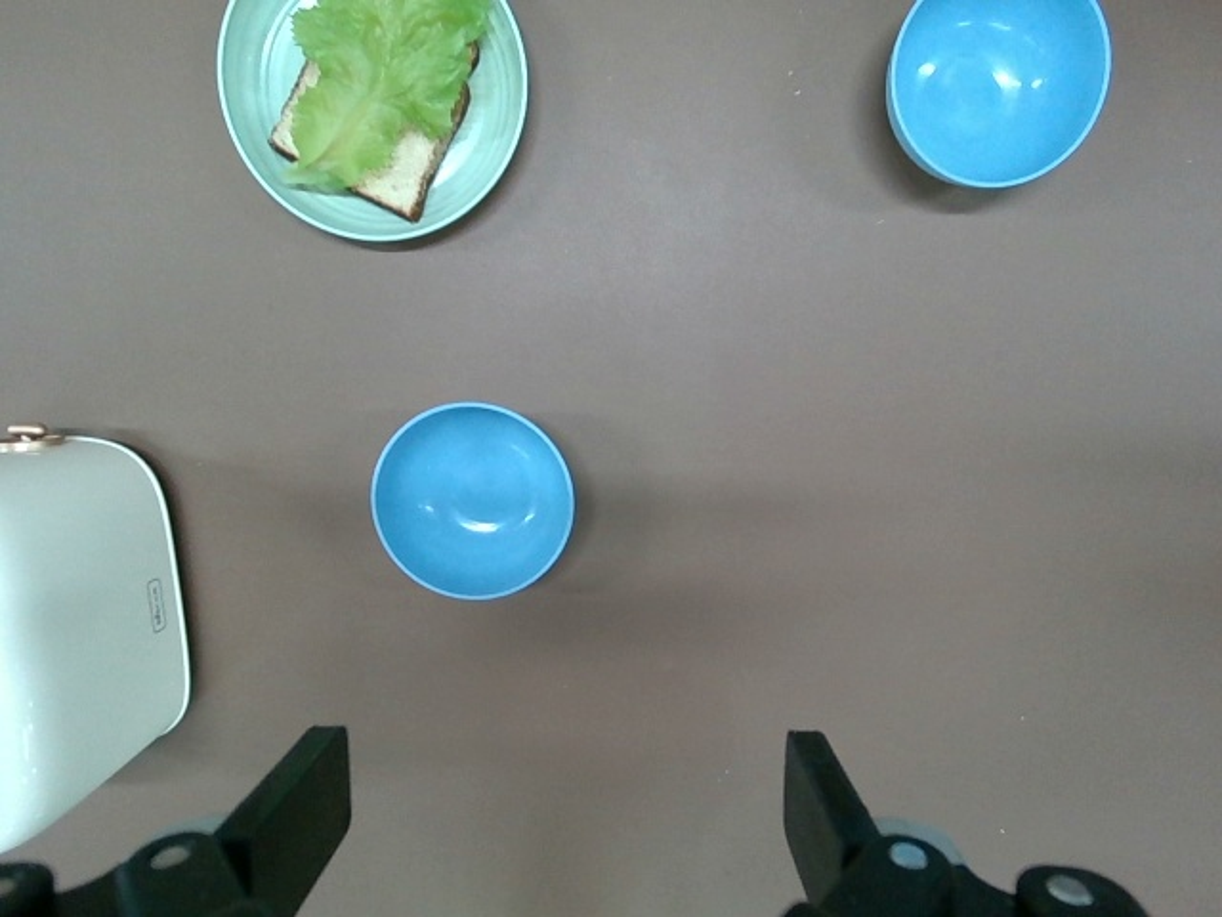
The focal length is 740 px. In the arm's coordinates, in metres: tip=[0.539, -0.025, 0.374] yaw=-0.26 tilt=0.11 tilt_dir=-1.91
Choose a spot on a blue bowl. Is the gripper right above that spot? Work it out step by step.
Blue bowl: at (472, 486)
Where the gripper would land: (607, 448)
Error right in the picture ≈ -0.098 m
Error up in the picture ≈ -0.024 m
Picture right, in the arm's axes = (cos(yaw), sin(yaw)) = (cos(-0.26), sin(-0.26)) = (0.966, -0.257)
Picture up, in the arm's axes = (-sin(yaw), cos(yaw)) = (0.257, 0.966)
Move = error right × picture right + error up × picture up = -0.098 × (0.966, -0.257) + (-0.024) × (0.257, 0.966) = (-0.101, 0.002) m
New position = tip + move = (0.539, -0.025) + (-0.101, 0.002) = (0.438, -0.023) m
Distance to move = √((-0.101)² + 0.002²) = 0.101 m
Lined up (within 0.02 m)? 0.101 ≥ 0.02, so no
